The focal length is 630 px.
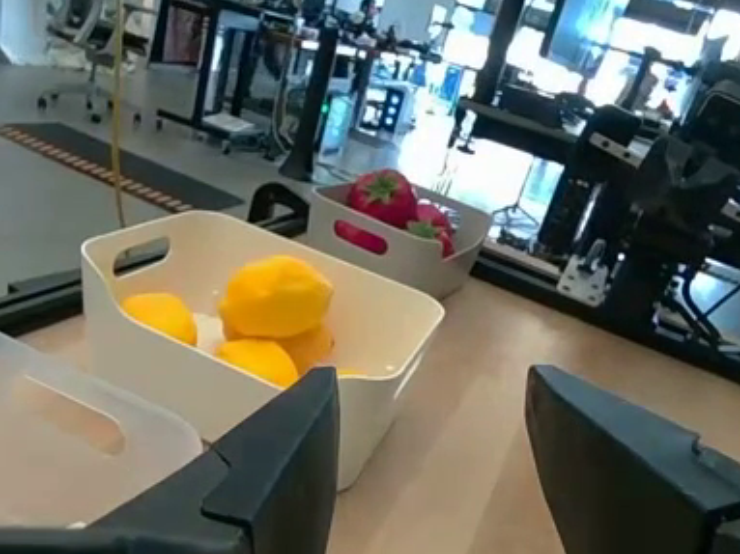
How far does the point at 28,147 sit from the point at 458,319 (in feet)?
11.12

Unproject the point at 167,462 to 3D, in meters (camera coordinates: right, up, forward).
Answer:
(-0.077, -0.070, 0.235)

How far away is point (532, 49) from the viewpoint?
1300 mm

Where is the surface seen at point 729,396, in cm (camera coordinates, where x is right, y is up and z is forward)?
(35.8, -11.9, 61.5)

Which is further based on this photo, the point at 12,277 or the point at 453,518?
the point at 12,277

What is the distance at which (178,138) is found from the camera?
4.31m

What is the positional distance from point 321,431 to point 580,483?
3.6cm

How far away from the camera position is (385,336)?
1.417 ft

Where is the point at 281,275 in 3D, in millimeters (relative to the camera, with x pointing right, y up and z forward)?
(-52, 1, 370)

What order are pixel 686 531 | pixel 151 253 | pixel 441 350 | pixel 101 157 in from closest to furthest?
pixel 686 531 → pixel 151 253 → pixel 441 350 → pixel 101 157

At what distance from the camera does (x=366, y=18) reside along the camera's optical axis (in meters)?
3.96

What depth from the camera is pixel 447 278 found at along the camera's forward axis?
0.62m

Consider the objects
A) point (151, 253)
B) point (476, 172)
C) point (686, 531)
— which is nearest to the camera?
point (686, 531)

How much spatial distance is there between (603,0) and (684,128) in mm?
1024

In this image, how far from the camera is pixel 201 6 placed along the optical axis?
414.1cm

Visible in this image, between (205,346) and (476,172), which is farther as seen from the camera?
(476,172)

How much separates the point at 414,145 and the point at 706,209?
3926mm

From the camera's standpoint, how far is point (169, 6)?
4477 millimetres

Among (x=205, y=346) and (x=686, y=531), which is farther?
(x=205, y=346)

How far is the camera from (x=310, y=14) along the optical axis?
395.5 cm

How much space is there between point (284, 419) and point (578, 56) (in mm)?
1462

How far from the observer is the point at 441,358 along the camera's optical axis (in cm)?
52.5

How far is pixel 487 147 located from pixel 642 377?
902 mm
